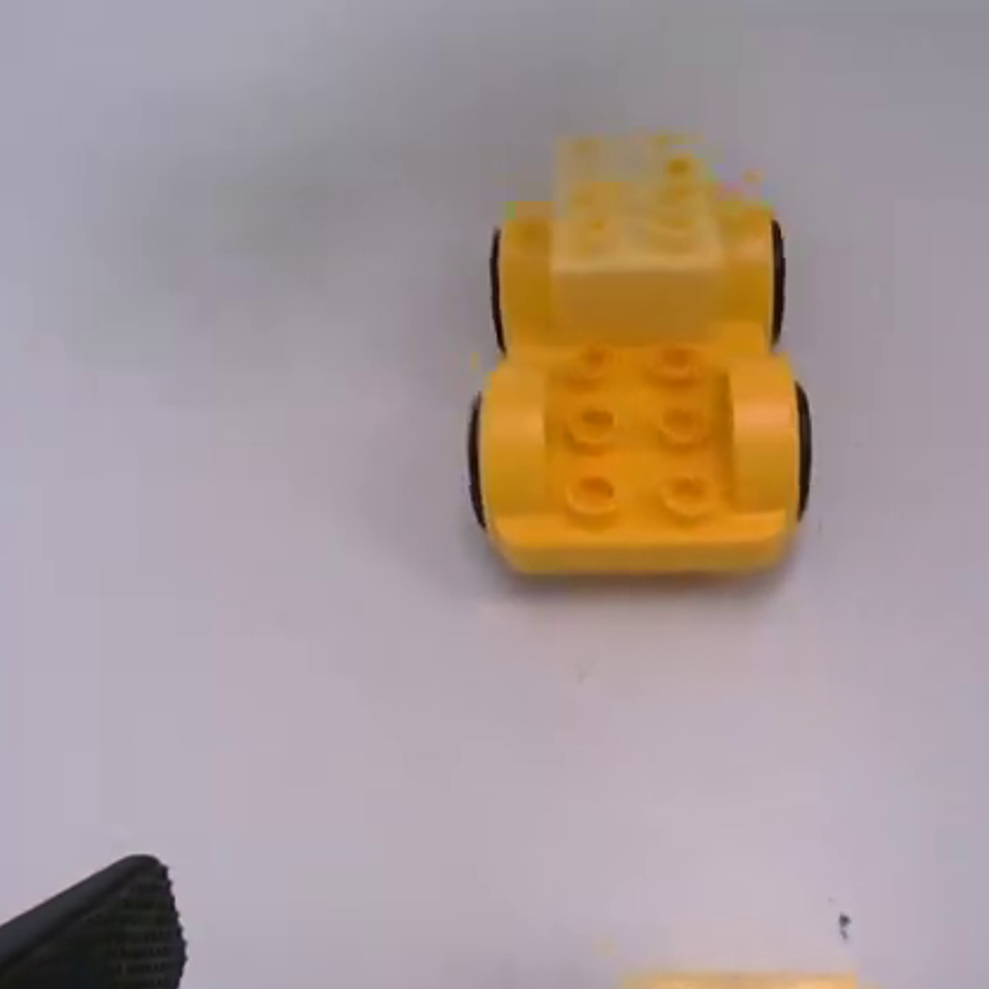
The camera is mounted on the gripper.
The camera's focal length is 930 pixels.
pointing line of jaws within 0.8 inches of the paler yellow studded block located at (637,275)
True or false? -> false
Still short of the paler yellow studded block located at (637,275) after the jaws advance 9.1 inches straight ahead? True or false? -> false
